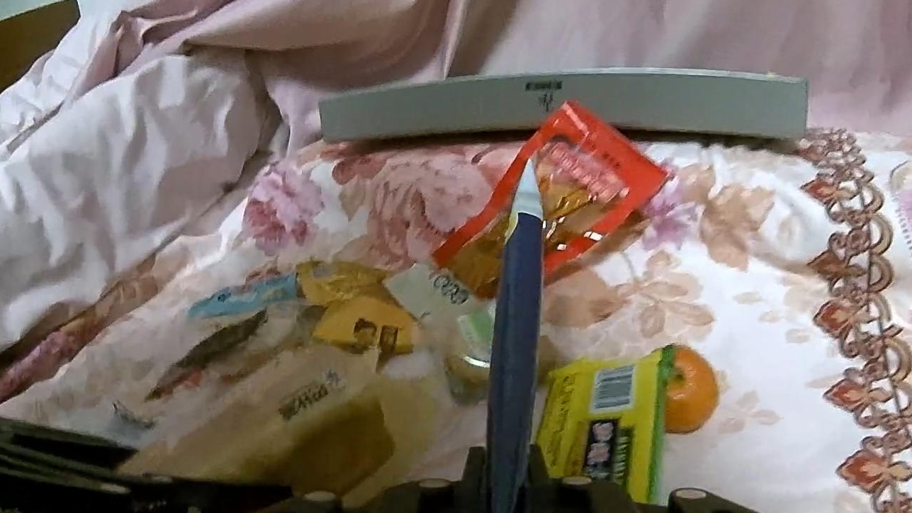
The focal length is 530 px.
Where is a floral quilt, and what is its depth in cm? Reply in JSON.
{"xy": [779, 294], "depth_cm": 25.2}
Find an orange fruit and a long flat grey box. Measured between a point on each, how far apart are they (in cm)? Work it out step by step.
Orange fruit: pixel (694, 390), depth: about 19.6 cm
Long flat grey box: pixel (637, 103), depth: about 28.1 cm
Gap in the image plane: about 15.8 cm
Depth gap = 28.1 - 19.6 = 8.5 cm
Total distance = sqrt(gap in the image plane^2 + depth gap^2) = sqrt(15.8^2 + 8.5^2) = 17.9 cm
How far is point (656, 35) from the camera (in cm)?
48.6
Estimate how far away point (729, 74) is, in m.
0.257
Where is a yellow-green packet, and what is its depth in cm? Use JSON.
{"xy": [602, 421], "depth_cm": 18.6}
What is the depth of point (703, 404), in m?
0.196
